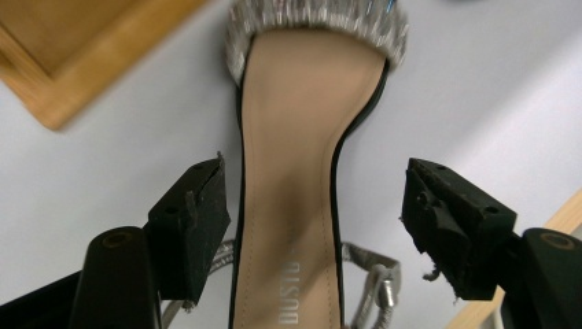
(1) Roughly how much farther back than the spot at pixel (153, 26) is the spot at pixel (509, 22), in cm?
Solution: I'd say 2.6cm.
(2) What's the distance from my viewpoint to the spot at pixel (52, 47), in cm?
Solution: It's roughly 17.0cm from the lens.
(3) Depth estimate for the spot at pixel (404, 74), please. In cm, please.
Solution: Depth: 19.3cm.
(4) Give me the direct distance from the spot at pixel (153, 26) to the spot at pixel (198, 129). In cm, please.
Solution: They're about 6.4cm apart.
(5) What's the camera's distance to the spot at pixel (198, 129), in cm?
Solution: Its depth is about 18.4cm.
(6) Need depth of the spot at pixel (251, 73) from the camera. In cm, please.
Solution: 16.2cm.
(7) So how far away from us is the spot at pixel (91, 136) in this picture, in cm?
Solution: That's 17.9cm.
